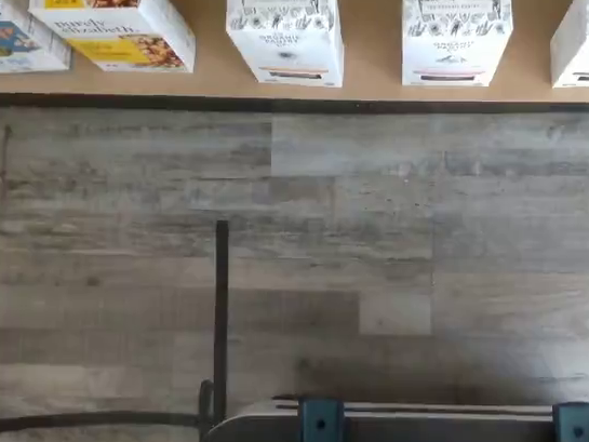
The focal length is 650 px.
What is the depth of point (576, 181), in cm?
95.6
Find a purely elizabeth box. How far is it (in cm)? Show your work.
Location: (119, 21)
Edge pixels: (48, 24), (186, 24)
Size in the image = 186 - 48 = 138 px
Actual size ≈ 17.4 cm
Depth = focal length × actual size / size in the image = 650 × 17.4 / 138 = 82.0 cm
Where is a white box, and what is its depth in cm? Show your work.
Location: (457, 21)
Edge pixels: (402, 32), (511, 32)
Size in the image = 511 - 402 = 109 px
Actual size ≈ 12.1 cm
Depth = focal length × actual size / size in the image = 650 × 12.1 / 109 = 72.2 cm
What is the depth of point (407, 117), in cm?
98.2
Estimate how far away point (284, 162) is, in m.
0.988
